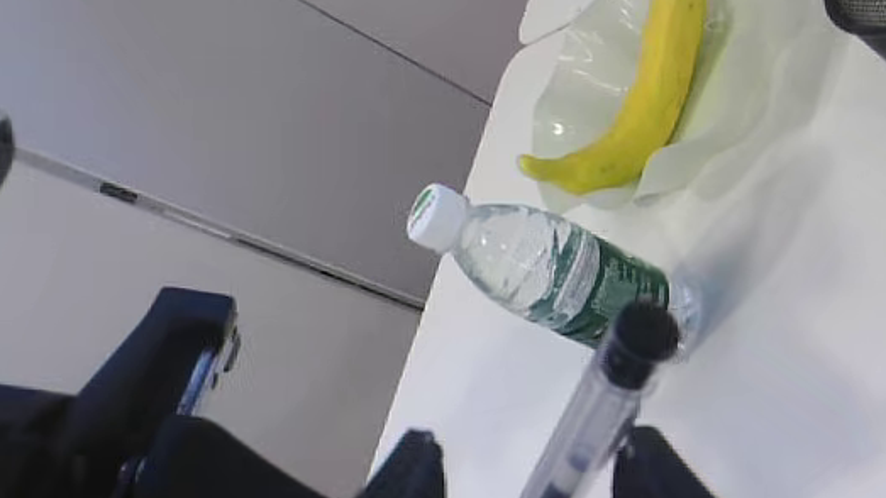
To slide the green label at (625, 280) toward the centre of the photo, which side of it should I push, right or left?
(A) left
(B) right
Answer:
(B) right
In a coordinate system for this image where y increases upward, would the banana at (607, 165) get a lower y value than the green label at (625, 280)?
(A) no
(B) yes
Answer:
(A) no
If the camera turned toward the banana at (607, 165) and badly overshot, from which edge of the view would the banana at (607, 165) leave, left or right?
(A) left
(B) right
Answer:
(A) left
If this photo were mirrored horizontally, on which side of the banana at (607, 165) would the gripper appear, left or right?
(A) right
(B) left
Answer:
(A) right
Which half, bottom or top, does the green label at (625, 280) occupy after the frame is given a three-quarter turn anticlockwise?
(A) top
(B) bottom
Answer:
(B) bottom
